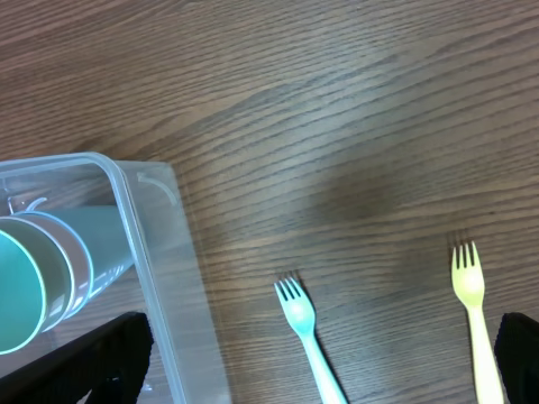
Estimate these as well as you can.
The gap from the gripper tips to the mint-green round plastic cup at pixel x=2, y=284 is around 22 cm.
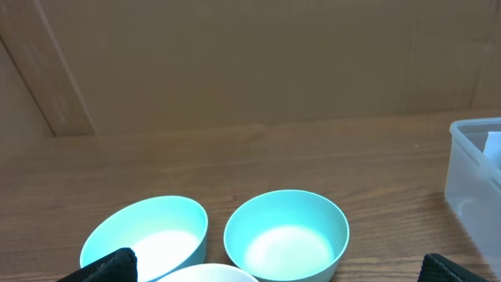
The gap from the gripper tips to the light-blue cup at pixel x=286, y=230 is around 24 cm.
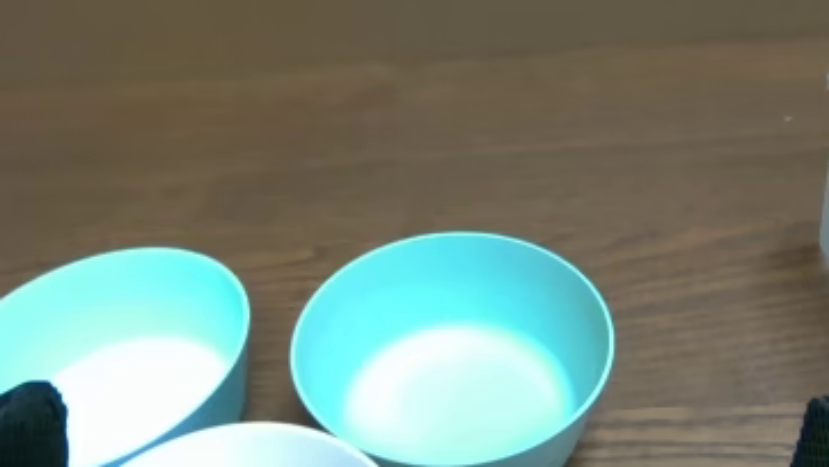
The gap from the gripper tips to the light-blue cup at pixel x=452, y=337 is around 24 cm.
